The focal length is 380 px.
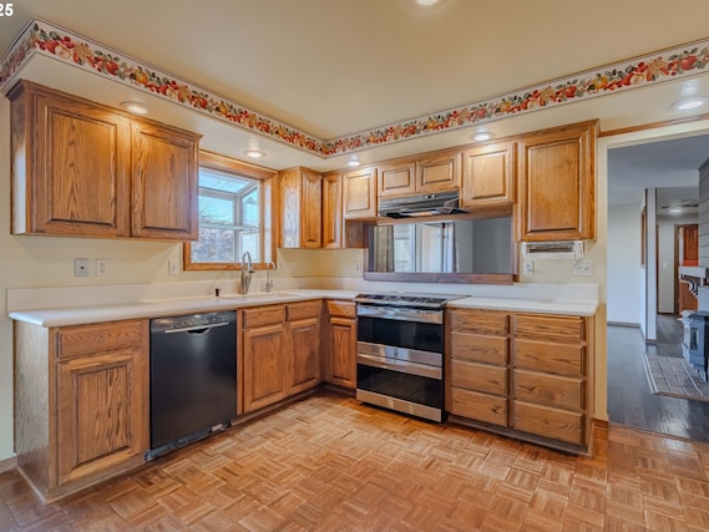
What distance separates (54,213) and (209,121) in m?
1.07

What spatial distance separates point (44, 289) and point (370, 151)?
8.26ft

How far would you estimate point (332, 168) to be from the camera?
3.81 metres

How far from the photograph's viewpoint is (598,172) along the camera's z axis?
2.71 meters

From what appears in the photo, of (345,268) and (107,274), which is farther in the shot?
(345,268)

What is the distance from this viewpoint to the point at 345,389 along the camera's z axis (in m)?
3.40

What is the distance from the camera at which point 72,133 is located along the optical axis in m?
2.16

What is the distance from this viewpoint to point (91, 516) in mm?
1780

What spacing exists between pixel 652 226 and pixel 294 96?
19.0 feet

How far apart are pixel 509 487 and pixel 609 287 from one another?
653 cm

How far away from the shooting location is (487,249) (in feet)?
10.4

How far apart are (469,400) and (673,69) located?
2298 mm

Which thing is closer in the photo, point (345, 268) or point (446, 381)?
point (446, 381)

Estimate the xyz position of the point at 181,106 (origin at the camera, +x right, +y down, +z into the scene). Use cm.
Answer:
(-107, -99, 233)

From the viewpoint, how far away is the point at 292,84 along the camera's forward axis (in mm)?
2376

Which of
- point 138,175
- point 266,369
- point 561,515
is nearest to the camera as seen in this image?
point 561,515

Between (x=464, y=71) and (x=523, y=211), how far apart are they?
112 cm

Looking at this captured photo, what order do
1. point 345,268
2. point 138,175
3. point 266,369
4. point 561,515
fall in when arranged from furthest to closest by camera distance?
point 345,268, point 266,369, point 138,175, point 561,515

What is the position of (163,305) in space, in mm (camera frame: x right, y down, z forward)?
(-1233, 258, 2430)

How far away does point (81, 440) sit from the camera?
1.95 meters

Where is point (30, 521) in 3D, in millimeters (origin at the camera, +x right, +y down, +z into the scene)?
(-1504, 1186, 1745)

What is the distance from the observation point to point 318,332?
11.2ft

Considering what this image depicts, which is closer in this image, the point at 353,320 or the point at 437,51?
the point at 437,51
